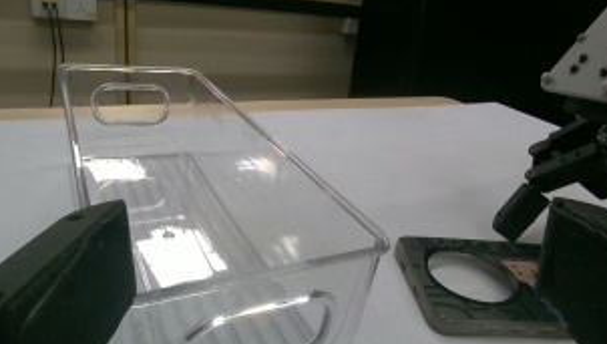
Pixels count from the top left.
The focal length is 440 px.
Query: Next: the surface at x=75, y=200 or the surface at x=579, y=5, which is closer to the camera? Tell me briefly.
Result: The surface at x=75, y=200, I think.
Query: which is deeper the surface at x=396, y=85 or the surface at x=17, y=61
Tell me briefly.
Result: Looks like the surface at x=396, y=85.
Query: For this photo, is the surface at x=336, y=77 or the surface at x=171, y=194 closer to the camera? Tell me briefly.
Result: The surface at x=171, y=194 is in front.
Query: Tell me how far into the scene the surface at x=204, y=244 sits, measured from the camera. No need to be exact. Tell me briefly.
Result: Roughly 0.3 m from the viewpoint.
